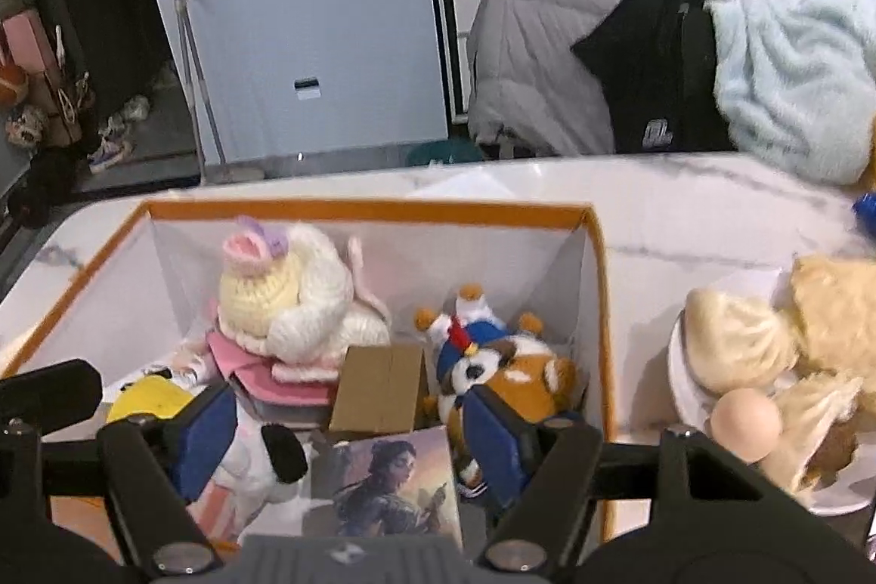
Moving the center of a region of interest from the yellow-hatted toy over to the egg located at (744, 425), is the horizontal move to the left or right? right
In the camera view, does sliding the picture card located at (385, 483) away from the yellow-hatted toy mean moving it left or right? right
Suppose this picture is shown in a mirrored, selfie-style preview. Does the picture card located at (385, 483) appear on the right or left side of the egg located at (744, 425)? right
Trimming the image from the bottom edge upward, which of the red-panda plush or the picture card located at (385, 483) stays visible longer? the red-panda plush
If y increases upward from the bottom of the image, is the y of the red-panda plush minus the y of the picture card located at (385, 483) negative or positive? positive
